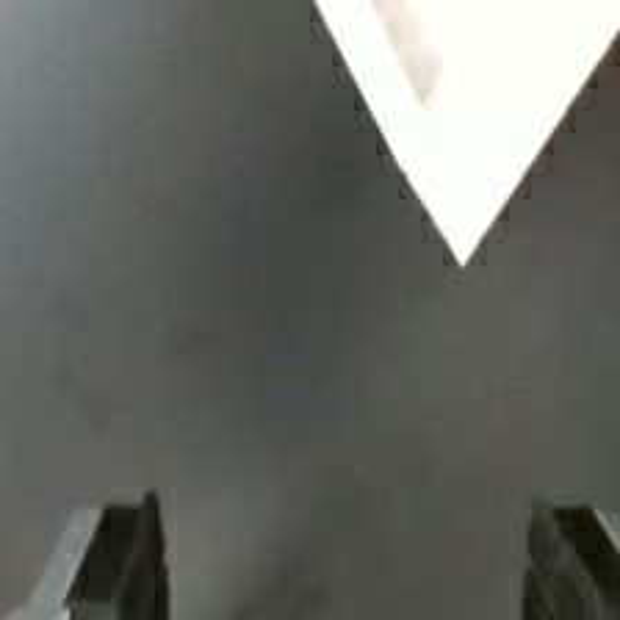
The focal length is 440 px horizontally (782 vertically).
### Is distance camera to the spot at pixel (330, 98) smaller than 5.5 centimetres?
A) Yes
B) No
B)

### Tell me whether the spot at pixel (172, 408) is closer to the camera than the spot at pixel (48, 145).
A) No
B) Yes
A)

### camera to the spot at pixel (300, 344) distance pls
A) 6.6 centimetres
B) 51.9 centimetres
C) 26.1 centimetres
D) 13.1 centimetres
D)

### Depth of the spot at pixel (582, 258) from the viewer?
A) 7.8 centimetres
B) 4.5 centimetres
C) 13.4 centimetres
D) 2.6 centimetres
C)

